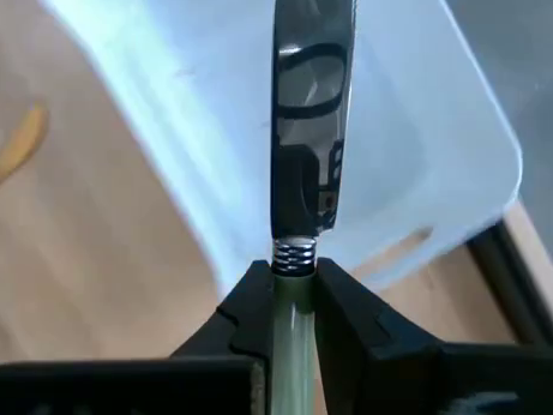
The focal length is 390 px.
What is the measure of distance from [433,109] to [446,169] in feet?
0.11

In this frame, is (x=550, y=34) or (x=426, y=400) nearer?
(x=426, y=400)

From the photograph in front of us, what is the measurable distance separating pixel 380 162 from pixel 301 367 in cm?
16.1

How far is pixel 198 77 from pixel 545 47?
209 mm

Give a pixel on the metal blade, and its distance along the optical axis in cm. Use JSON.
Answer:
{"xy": [311, 139], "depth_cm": 8.9}

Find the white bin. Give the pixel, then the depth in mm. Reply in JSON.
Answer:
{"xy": [377, 126], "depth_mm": 232}

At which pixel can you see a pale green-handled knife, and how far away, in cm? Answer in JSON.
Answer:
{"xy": [311, 103], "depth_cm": 8.7}

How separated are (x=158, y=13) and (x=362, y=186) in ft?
0.51

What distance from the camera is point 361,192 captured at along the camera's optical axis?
236 millimetres

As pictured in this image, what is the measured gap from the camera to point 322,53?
0.08 meters

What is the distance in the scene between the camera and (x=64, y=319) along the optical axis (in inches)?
9.11

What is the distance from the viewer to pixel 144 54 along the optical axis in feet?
0.72

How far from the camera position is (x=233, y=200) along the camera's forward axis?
0.23 meters

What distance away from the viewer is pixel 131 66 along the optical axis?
8.68 inches

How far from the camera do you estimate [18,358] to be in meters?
0.23

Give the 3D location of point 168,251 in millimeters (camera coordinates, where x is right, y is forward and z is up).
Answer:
(-66, 234, -27)

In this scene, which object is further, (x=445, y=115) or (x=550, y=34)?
(x=550, y=34)

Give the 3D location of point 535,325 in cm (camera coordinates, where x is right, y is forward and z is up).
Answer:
(15.8, 24.4, -7.2)

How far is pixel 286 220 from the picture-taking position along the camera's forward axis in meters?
0.09

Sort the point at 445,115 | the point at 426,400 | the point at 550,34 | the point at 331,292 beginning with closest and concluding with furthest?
1. the point at 426,400
2. the point at 331,292
3. the point at 445,115
4. the point at 550,34
